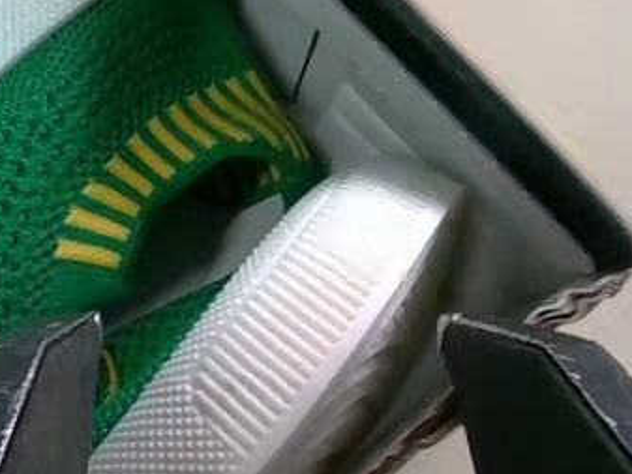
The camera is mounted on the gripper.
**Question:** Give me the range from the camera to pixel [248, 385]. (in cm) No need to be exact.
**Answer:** 10 centimetres

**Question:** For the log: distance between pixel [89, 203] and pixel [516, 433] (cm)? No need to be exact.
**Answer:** 8 centimetres

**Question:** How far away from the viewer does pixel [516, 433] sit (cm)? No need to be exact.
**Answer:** 9 centimetres

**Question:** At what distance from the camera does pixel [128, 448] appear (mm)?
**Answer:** 98 millimetres

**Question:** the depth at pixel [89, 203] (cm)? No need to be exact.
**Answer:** 12 centimetres

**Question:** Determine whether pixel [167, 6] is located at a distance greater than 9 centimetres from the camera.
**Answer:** Yes

